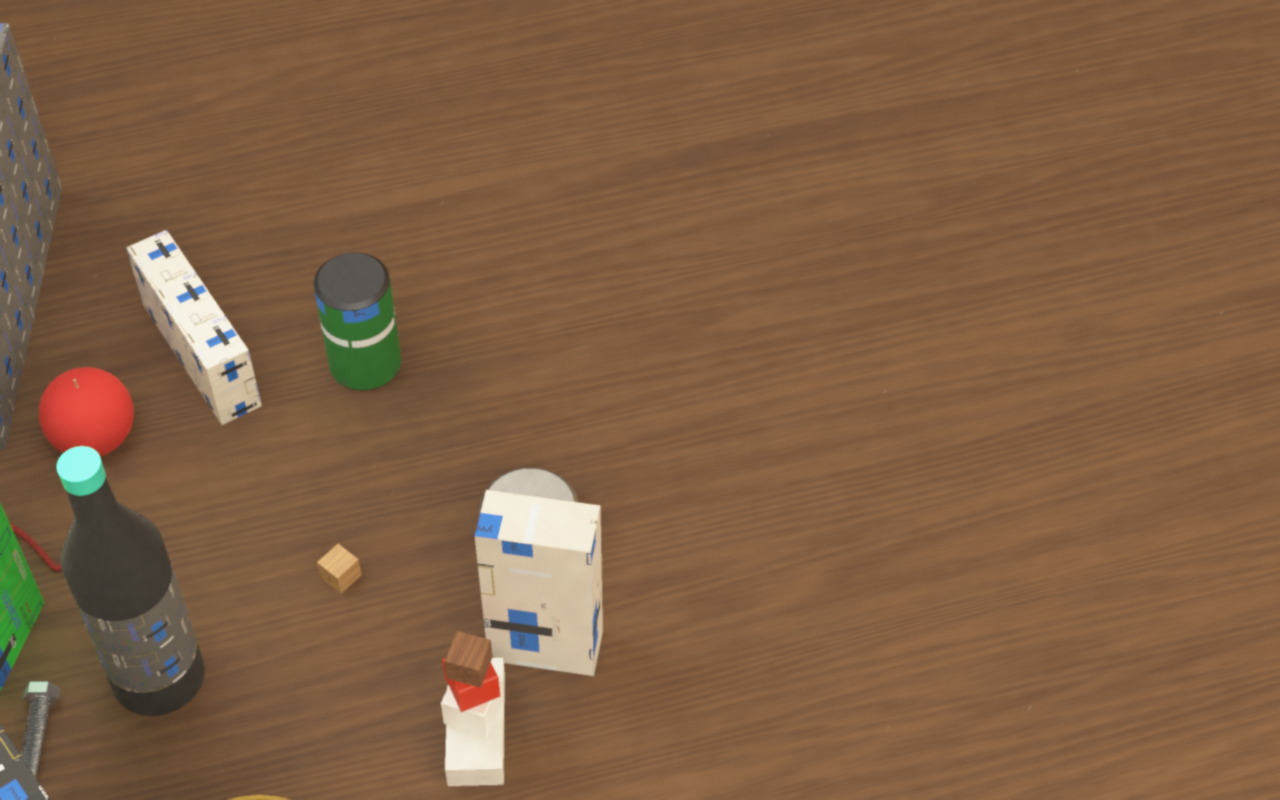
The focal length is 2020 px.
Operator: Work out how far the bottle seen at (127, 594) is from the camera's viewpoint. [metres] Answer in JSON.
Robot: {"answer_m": 1.49}
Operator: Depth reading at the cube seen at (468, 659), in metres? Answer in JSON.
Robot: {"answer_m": 1.53}
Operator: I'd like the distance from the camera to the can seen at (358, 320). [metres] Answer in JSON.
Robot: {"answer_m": 1.75}
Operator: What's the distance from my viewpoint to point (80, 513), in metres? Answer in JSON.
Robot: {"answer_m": 1.44}
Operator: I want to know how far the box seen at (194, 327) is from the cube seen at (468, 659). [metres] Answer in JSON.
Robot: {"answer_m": 0.44}
